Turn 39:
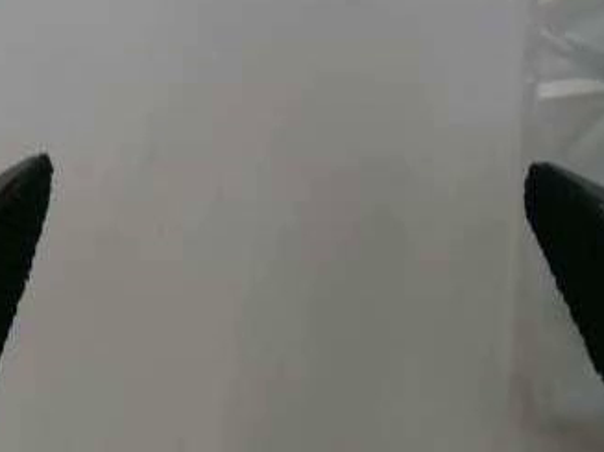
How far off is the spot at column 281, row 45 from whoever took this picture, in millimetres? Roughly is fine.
513 mm

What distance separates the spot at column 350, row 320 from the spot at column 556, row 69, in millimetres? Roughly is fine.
238 mm

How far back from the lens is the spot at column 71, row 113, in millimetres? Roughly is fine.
526 mm

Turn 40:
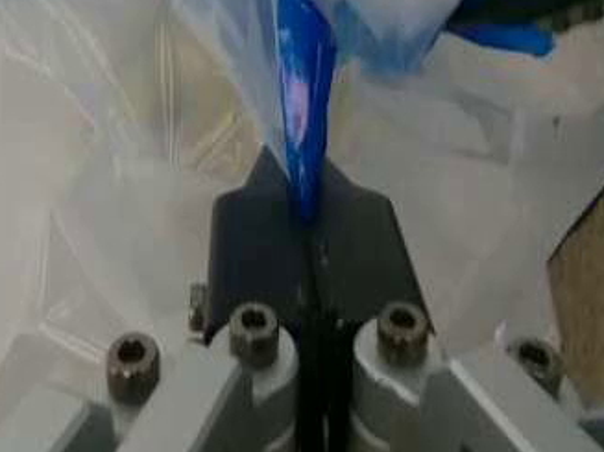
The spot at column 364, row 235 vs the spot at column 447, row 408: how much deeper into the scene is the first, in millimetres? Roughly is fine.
36 mm

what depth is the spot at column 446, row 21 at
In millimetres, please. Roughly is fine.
220 mm

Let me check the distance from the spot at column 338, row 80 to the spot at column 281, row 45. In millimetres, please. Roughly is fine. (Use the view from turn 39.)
54 mm

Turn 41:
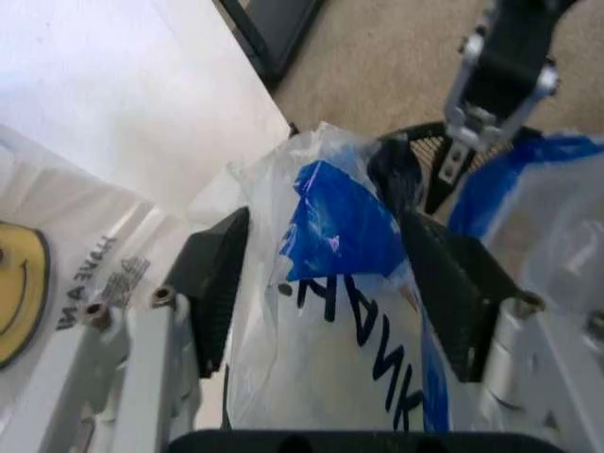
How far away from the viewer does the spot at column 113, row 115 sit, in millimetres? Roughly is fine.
471 mm

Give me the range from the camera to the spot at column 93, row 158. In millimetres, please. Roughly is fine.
443 mm

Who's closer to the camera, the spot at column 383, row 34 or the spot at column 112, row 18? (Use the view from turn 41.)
The spot at column 112, row 18

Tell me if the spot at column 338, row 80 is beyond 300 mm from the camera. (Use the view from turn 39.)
Yes

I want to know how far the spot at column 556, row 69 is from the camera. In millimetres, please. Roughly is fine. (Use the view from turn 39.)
471 mm

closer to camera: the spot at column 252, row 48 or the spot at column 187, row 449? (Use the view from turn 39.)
The spot at column 252, row 48

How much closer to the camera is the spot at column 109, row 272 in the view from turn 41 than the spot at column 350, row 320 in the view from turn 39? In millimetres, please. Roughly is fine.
197 mm

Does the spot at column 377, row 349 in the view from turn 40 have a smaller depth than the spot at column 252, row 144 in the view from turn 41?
Yes

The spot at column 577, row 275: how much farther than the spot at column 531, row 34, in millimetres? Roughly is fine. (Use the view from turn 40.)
489 mm

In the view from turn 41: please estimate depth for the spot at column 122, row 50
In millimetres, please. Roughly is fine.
488 mm

